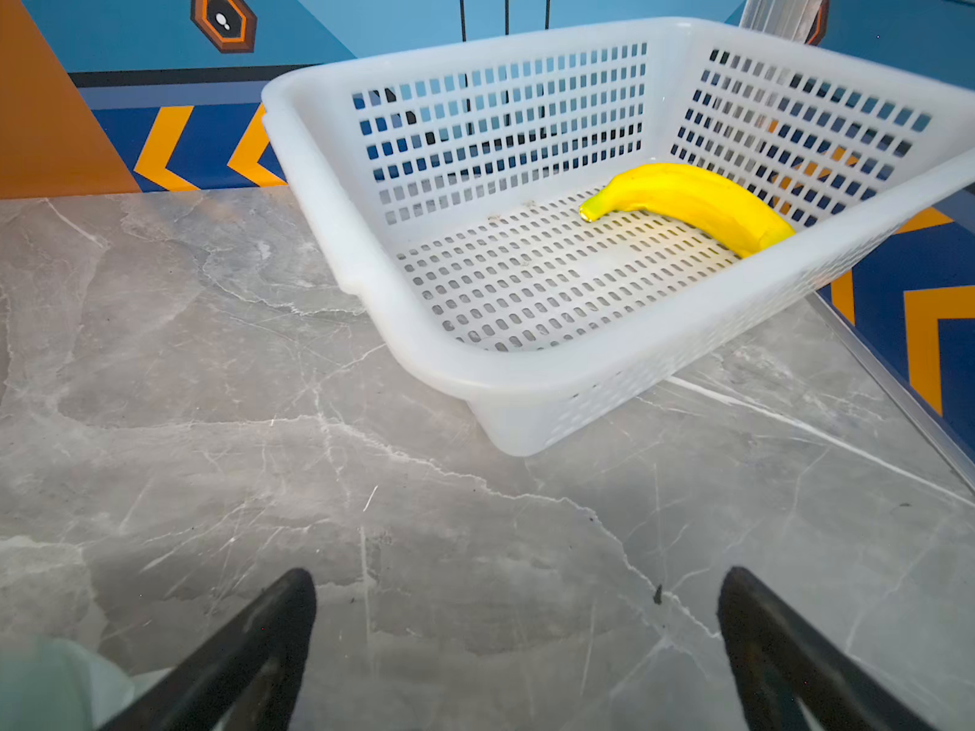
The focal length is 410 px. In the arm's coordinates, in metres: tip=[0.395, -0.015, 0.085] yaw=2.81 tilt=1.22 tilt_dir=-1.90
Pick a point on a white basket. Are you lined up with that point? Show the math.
White basket: at (445, 150)
Spot straight below the gripper: (511, 653)
Offset right in the image ≈ -0.047 m
Offset up in the image ≈ 0.276 m
Image right, in the arm's axes = (cos(yaw), sin(yaw)) = (cos(2.81), sin(2.81)) = (-0.946, 0.326)
Image up, in the arm's axes = (-sin(yaw), cos(yaw)) = (-0.326, -0.946)
Move = offset right × image right + offset up × image up = -0.047 × (-0.946, 0.326) + 0.276 × (-0.326, -0.946) = (-0.046, -0.276) m
Goal = tip + move = (0.395, -0.015) + (-0.046, -0.276) = (0.349, -0.291) m
Distance to move = √((-0.046)² + (-0.276)²) = 0.280 m
Lined up (within 0.02 m)? 0.280 ≥ 0.02, so no
